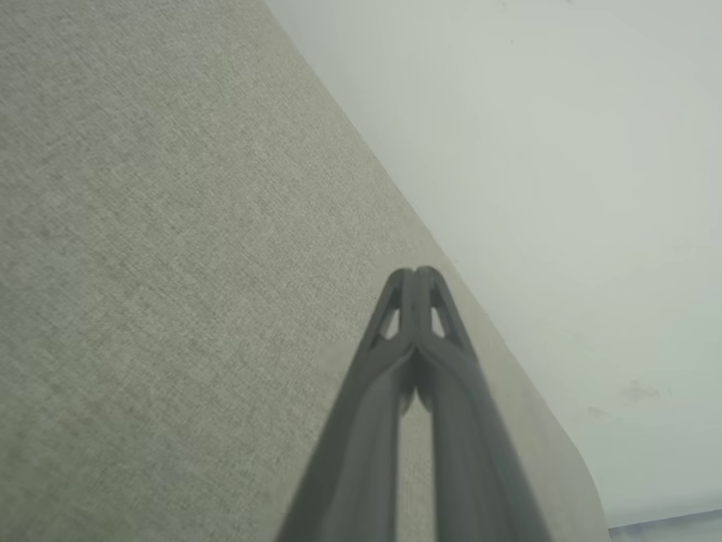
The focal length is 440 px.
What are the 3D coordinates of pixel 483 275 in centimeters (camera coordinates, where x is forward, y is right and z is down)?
(72.4, 20.5, 0.7)

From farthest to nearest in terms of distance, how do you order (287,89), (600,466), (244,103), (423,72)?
1. (600,466)
2. (423,72)
3. (287,89)
4. (244,103)

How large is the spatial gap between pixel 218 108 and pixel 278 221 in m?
0.075

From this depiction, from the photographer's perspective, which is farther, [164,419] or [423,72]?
[423,72]

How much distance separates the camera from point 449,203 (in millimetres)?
661

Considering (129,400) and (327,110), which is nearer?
(129,400)

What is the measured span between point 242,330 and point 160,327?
38 millimetres

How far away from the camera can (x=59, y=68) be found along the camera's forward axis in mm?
197

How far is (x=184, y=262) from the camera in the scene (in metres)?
0.207

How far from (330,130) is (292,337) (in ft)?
0.702

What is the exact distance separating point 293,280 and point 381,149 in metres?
0.424

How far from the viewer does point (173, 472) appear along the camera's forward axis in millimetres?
172

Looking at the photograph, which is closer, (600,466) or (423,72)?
(423,72)

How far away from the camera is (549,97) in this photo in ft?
1.775

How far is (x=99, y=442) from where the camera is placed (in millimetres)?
158

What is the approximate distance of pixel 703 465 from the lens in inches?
35.65

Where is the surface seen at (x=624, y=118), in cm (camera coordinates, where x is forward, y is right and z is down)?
(53.3, 35.2, -20.5)

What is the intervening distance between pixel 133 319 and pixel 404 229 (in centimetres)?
27.5

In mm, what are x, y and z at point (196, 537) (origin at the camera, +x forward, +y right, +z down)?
(171, -59, 96)

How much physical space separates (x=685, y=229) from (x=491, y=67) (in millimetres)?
392

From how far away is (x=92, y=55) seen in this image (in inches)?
8.34

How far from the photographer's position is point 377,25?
0.541 m

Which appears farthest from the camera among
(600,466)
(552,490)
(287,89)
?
(600,466)
